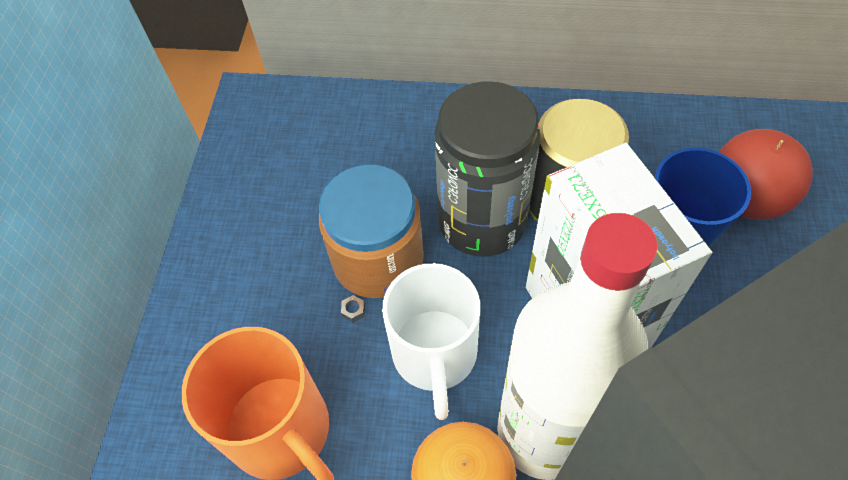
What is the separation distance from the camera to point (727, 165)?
58.6cm

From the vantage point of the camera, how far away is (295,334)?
0.612 meters

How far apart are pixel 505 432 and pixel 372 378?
0.130 meters

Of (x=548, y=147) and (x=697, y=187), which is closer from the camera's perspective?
(x=548, y=147)

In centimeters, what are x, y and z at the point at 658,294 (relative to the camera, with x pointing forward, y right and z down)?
(46.6, 15.5, 3.6)

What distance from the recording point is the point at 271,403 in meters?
0.578

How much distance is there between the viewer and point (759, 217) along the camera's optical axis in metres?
0.621

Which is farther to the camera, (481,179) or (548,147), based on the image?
(548,147)

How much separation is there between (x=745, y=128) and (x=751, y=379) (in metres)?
0.523

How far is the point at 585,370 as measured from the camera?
365 millimetres

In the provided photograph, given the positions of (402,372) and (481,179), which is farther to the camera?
(402,372)

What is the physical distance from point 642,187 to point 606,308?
170mm

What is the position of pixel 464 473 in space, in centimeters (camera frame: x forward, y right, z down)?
(48.0, 2.8, 15.9)

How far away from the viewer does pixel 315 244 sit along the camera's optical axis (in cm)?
65.7

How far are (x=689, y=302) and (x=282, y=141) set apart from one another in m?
0.421

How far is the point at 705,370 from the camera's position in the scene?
25.3 cm

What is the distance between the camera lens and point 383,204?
56.1 cm
